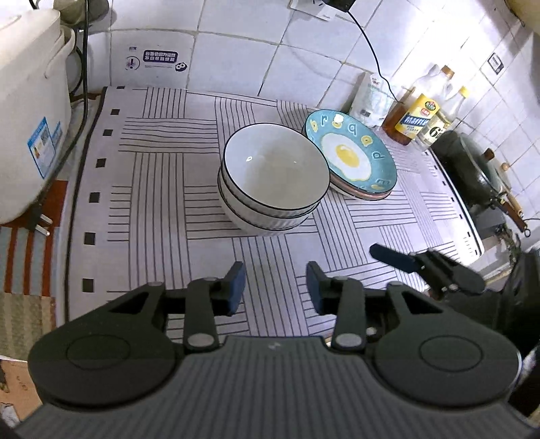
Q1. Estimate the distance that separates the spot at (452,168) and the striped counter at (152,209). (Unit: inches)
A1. about 34.5 inches

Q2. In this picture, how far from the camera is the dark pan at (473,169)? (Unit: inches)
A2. about 24.3 inches

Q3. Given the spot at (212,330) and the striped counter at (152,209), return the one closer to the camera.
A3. the spot at (212,330)

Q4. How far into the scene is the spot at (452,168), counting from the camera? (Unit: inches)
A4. about 27.3 inches

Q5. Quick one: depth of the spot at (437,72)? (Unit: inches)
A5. about 19.5 inches

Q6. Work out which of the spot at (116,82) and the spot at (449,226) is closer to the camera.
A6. the spot at (116,82)

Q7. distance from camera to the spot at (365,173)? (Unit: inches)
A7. about 17.5 inches

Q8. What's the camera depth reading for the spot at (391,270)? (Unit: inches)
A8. about 14.9 inches

